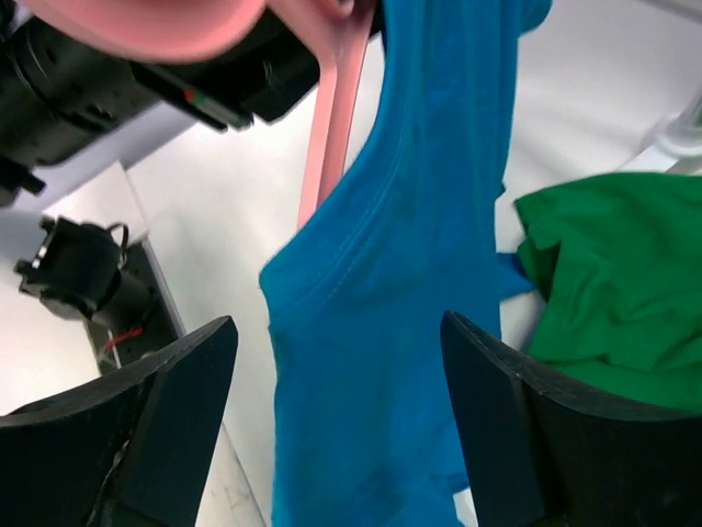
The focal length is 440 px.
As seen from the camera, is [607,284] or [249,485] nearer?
[607,284]

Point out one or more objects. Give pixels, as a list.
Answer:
- t-shirt (384,329)

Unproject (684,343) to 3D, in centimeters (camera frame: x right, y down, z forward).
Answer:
(25.6, 5.9, 33.0)

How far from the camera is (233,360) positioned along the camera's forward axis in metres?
0.15

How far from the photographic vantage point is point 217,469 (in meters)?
0.41

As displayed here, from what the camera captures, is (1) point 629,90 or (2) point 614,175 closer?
(2) point 614,175

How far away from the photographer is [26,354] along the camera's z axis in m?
0.55

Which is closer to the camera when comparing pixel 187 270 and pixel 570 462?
pixel 570 462

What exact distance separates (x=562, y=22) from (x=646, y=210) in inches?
12.87

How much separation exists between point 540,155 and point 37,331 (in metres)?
0.66

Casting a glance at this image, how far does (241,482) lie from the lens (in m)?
0.39

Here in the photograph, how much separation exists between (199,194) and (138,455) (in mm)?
561

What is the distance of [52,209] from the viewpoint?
677 mm

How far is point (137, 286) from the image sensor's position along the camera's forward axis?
1.623 feet

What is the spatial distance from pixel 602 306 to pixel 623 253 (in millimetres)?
65

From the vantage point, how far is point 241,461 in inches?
15.88

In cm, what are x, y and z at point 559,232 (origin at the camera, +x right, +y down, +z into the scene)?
(18.6, -3.1, 38.8)

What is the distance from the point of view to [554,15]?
0.58 meters
